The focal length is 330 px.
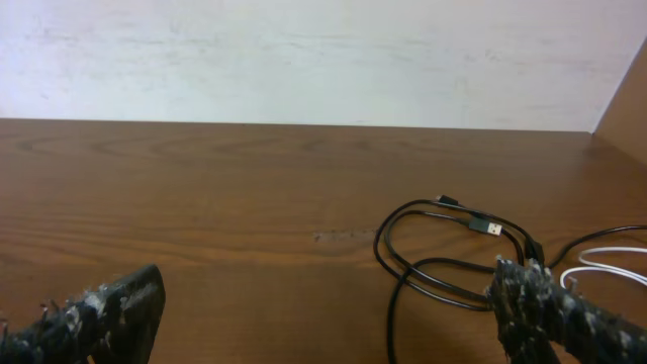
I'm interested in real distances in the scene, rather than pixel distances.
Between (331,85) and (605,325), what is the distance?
1.809ft

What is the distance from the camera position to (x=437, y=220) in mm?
389

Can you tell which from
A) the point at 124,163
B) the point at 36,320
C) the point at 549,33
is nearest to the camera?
the point at 36,320

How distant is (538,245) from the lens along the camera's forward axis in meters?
0.359

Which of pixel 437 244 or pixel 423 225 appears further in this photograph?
pixel 423 225

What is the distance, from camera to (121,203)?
396 millimetres

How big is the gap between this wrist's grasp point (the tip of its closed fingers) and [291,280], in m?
0.222

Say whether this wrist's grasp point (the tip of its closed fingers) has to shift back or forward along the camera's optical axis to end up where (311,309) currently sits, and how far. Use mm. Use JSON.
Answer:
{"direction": "forward", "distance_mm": 186}

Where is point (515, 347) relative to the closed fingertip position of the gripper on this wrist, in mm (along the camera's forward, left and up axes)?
(-10, -51, -9)

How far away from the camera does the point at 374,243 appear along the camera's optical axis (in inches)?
13.87

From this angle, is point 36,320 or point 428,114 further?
point 428,114

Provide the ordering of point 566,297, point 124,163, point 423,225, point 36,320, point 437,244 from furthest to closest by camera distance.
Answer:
point 124,163
point 423,225
point 437,244
point 36,320
point 566,297

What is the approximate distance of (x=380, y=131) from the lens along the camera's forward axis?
1.974 ft

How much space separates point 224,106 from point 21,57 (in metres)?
0.339

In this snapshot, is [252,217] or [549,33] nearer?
[252,217]

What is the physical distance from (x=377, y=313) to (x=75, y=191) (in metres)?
0.397

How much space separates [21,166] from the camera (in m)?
0.459

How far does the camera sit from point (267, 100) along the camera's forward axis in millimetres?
590

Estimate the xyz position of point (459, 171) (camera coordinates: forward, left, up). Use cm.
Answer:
(48.9, -20.8, 1.4)

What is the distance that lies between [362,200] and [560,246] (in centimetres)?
22.5

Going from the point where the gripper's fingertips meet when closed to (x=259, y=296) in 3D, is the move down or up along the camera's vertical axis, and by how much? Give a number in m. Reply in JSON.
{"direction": "down", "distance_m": 0.068}

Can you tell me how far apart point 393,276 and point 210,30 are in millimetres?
468

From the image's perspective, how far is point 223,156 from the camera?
0.503 meters

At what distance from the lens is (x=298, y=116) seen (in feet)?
1.992

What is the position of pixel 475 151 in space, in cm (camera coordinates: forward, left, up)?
(55.1, -26.1, 4.9)

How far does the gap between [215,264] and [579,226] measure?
0.420m

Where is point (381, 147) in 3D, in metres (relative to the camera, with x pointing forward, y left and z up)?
(0.549, -0.102, 0.056)
